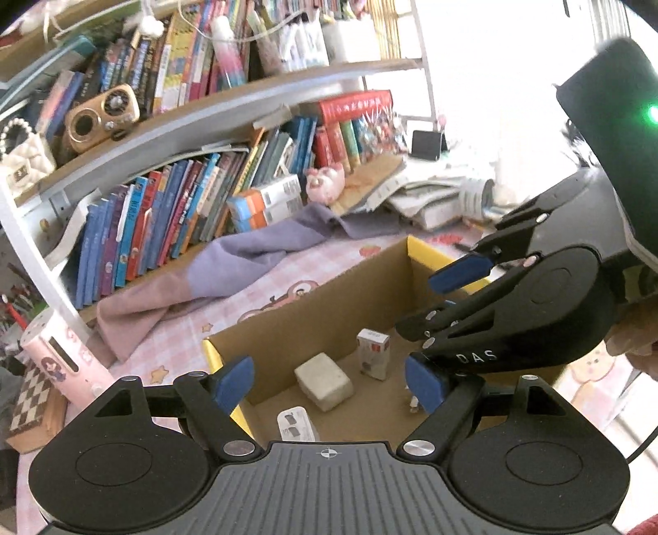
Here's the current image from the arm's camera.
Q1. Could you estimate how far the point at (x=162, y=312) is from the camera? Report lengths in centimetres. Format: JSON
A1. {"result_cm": 47.7}

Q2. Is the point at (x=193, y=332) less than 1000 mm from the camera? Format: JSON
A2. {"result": true}

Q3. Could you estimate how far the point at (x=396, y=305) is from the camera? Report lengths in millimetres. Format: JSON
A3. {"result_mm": 358}

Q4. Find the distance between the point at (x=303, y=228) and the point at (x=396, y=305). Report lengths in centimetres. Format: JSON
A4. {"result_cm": 29.8}

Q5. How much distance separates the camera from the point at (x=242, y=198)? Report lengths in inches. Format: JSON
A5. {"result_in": 21.8}

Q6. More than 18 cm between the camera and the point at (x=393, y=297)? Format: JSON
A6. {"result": true}

